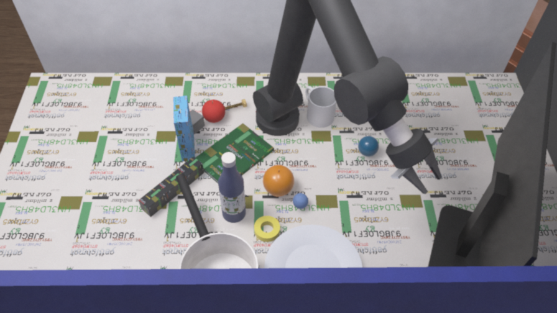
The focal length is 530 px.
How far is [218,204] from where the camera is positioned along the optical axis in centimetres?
134.7

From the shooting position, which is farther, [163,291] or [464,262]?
[464,262]

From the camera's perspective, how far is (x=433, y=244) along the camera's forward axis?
1.28m

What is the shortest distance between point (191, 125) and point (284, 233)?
386 mm

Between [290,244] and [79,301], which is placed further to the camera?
[290,244]

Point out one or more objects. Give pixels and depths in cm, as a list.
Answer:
- ball (368,146): 140.6 cm
- mug (317,112): 146.1 cm
- monitor (506,192): 104.6 cm

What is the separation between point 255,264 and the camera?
1183 millimetres

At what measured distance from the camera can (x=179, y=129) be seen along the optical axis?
1.32m

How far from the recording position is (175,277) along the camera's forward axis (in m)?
0.63

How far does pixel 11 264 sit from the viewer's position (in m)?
1.24

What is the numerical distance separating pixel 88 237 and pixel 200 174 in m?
0.32

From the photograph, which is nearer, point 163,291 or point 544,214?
point 163,291

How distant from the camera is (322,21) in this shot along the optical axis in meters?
1.00

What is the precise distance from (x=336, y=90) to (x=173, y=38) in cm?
82.1

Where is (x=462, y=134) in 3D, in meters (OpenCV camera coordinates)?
(0.524, -0.063, 1.501)

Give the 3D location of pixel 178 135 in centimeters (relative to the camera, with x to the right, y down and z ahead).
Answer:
(-25.4, -5.3, 134.1)

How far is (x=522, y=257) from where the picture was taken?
819 millimetres

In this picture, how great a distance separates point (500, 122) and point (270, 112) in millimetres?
680
